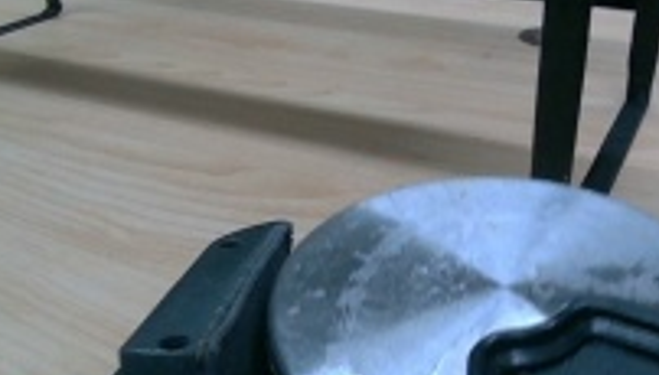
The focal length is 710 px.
How much more remote from the camera is the spot at pixel (x=115, y=34) than the spot at pixel (x=477, y=187) in cm?
=> 43.6 cm
How much more remote from the camera is the spot at pixel (x=63, y=298) than the spot at pixel (x=386, y=213) in cm?
=> 16.8 cm
How much more remote from the camera is the spot at pixel (x=500, y=119) than the spot at pixel (x=526, y=295) in cm?
=> 28.8 cm
From the camera, how far is the spot at pixel (x=520, y=373) in cm?
=> 6.9 cm
